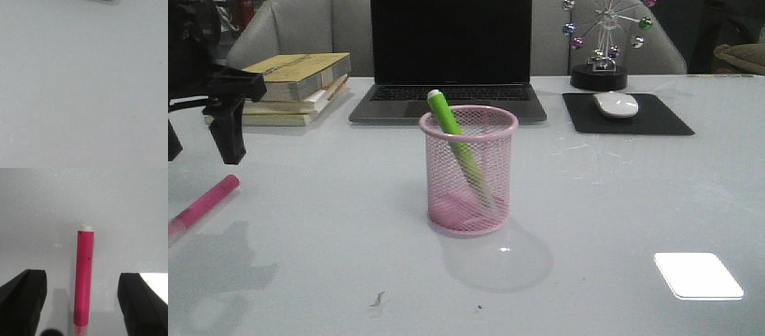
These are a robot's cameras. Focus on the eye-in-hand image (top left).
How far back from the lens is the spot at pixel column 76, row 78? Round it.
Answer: About 17 inches.
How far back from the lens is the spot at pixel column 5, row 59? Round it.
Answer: About 17 inches.
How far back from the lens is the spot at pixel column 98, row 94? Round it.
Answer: About 16 inches.
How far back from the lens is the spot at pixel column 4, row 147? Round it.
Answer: About 14 inches.
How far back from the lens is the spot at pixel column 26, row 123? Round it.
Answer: About 15 inches.
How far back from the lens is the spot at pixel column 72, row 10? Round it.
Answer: About 19 inches.
